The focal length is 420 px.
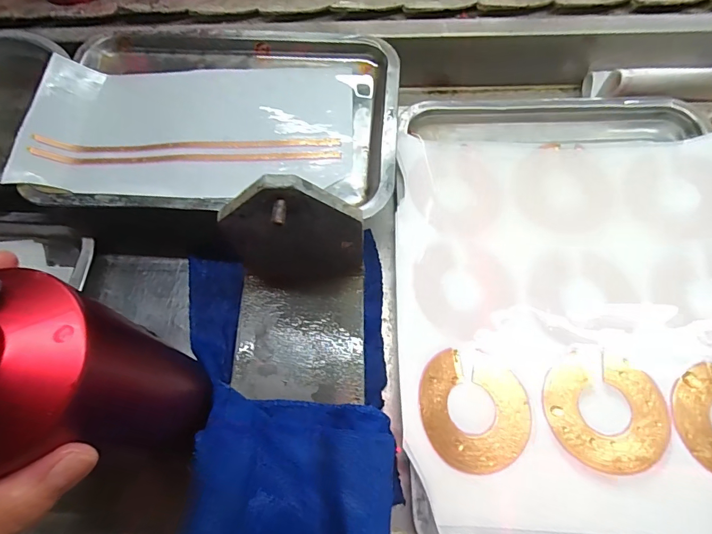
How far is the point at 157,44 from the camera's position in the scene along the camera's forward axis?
1.327ft

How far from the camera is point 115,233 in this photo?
0.353m

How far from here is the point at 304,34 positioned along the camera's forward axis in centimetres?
39.9

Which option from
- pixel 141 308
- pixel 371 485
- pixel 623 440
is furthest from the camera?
pixel 141 308

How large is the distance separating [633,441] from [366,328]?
0.654ft

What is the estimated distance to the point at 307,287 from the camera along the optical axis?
34.2 cm

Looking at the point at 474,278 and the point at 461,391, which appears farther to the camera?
the point at 474,278

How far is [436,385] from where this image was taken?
12.03 inches

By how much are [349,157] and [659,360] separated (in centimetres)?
28.3

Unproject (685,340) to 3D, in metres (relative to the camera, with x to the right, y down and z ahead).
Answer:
(0.248, 0.055, 0.332)

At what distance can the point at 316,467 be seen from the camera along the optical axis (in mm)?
266

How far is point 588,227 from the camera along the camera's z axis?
37.0 centimetres

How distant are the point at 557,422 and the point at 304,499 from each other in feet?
0.604

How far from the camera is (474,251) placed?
35.8cm

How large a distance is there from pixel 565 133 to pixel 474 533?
0.352m

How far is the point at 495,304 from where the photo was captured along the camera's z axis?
0.343m

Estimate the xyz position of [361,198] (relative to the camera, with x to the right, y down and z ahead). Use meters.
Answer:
(0.003, -0.054, 0.330)

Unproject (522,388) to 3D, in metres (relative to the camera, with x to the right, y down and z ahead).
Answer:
(0.122, 0.089, 0.316)

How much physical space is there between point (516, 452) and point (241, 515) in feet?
0.617

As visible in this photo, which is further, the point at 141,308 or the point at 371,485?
the point at 141,308

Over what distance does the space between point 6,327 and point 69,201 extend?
19.9 cm

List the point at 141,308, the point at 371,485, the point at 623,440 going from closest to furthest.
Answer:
the point at 371,485
the point at 623,440
the point at 141,308

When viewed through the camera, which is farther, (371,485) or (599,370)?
(599,370)
